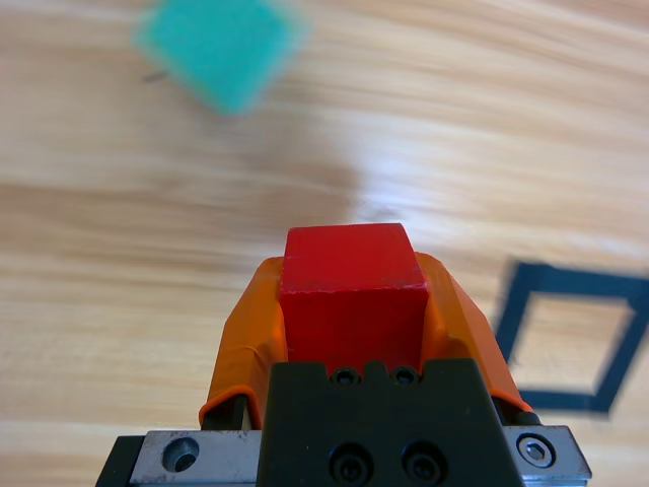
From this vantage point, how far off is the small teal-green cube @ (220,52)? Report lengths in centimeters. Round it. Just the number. 17
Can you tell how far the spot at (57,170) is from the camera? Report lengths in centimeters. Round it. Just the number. 18
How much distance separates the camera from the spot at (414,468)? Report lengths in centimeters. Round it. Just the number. 6
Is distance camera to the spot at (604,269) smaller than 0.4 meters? yes
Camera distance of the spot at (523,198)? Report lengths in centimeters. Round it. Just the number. 20
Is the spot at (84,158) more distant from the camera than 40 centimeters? no
